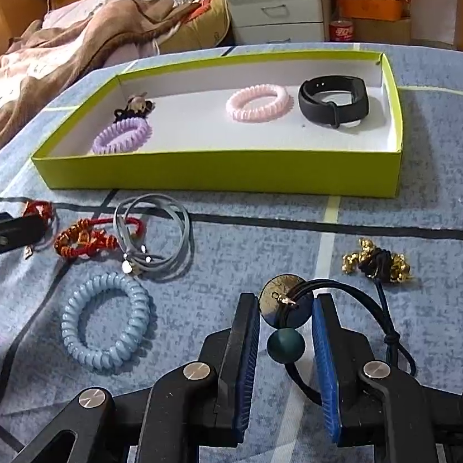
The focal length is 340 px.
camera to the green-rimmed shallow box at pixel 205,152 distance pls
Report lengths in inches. The green-rimmed shallow box at pixel 205,152 has a depth from the camera of 7.3 inches.
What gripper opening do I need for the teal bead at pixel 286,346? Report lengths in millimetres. The teal bead at pixel 286,346 measures 13 millimetres across.
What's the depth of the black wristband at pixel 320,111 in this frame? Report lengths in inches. The depth of the black wristband at pixel 320,111 is 9.2 inches.
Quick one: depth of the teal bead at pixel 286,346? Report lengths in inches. Looking through the camera, the teal bead at pixel 286,346 is about 4.5 inches away.
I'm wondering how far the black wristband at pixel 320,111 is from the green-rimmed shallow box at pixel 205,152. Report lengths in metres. The direct distance between the green-rimmed shallow box at pixel 205,152 and the black wristband at pixel 320,111 works out to 0.093 metres.
